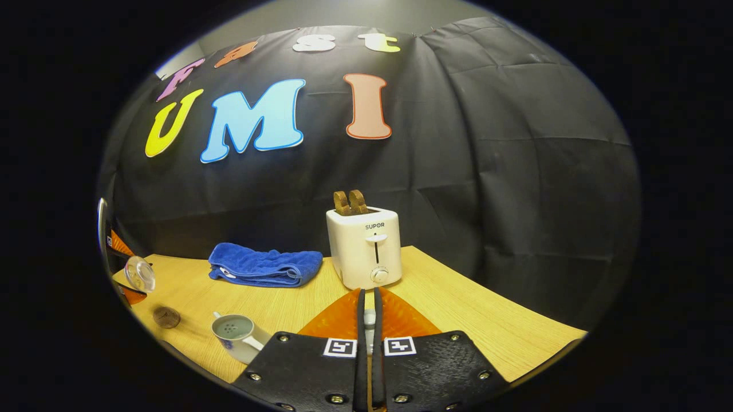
Can you see whether the blue towel at <264, 266> or the toaster at <363, 248> is farther from the camera? -> The blue towel.
distance camera pixel <365, 74>
Round it. Spell it out. -> Fifty-one centimetres.
Measure how far the toaster at <363, 248> and the blue towel at <264, 266> are from each other. Round it. Spell it out. -> Twenty-eight centimetres.
If you stretched a string from pixel <322, 155> straight to pixel <421, 238>, how long would it be? Round it. Spell it out. -> Forty-five centimetres.
I need to know which is nearer the camera, pixel <330, 182> or pixel <421, 238>. -> Pixel <330, 182>.
Does the camera see pixel <500, 207> at a greater distance than pixel <402, 102>? -> No.
How far away from the viewer does pixel <322, 155> sit? Round it. Spell it out. -> Fifty-one centimetres.
